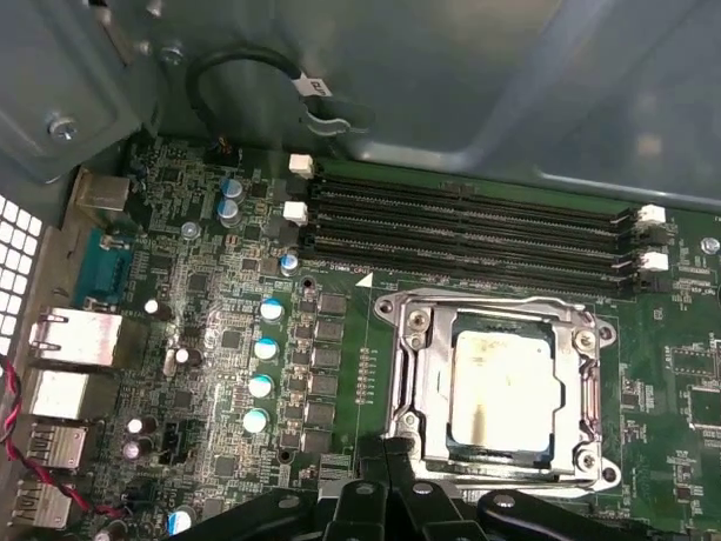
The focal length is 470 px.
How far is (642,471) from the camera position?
0.185 m

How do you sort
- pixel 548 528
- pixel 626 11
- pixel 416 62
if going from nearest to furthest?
pixel 548 528
pixel 626 11
pixel 416 62

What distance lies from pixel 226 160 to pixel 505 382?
145 millimetres

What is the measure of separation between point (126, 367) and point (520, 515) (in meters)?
0.133

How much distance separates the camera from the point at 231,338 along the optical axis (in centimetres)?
17.9

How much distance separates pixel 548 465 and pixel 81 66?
19.7cm

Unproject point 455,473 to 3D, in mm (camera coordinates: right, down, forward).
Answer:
(36, 76, 175)

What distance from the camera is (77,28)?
4.27 inches

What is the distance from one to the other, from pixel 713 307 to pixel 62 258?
0.262 meters

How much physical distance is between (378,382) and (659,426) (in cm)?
11.8

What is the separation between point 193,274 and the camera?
0.183 m

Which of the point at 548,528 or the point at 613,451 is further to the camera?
the point at 613,451

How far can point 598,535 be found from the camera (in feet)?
0.313

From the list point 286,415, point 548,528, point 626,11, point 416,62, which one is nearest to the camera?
point 548,528

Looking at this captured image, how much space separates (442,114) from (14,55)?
0.130m

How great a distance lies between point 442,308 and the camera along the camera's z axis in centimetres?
18.5

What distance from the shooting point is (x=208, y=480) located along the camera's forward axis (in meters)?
0.166

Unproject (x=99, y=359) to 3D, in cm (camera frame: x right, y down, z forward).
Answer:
(-8.2, 2.8, 14.5)

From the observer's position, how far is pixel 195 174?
0.194 meters

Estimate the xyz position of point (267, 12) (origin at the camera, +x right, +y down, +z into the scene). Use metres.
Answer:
(-0.027, -0.074, 0.133)

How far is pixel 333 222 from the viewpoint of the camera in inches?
7.53

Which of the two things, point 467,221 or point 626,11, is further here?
point 467,221

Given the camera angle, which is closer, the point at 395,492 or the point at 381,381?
the point at 395,492
